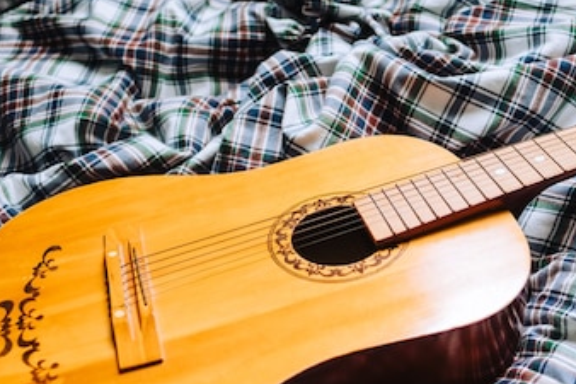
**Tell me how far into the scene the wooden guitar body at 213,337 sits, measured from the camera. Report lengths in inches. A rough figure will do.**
30 inches

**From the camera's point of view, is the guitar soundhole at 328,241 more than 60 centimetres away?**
Yes

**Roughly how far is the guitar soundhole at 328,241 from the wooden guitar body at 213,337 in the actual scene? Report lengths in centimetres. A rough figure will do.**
16 centimetres

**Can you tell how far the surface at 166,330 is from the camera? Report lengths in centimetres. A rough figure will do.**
78 centimetres

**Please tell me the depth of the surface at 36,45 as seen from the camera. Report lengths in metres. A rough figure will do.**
1.20 metres

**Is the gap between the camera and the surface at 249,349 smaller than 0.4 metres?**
No

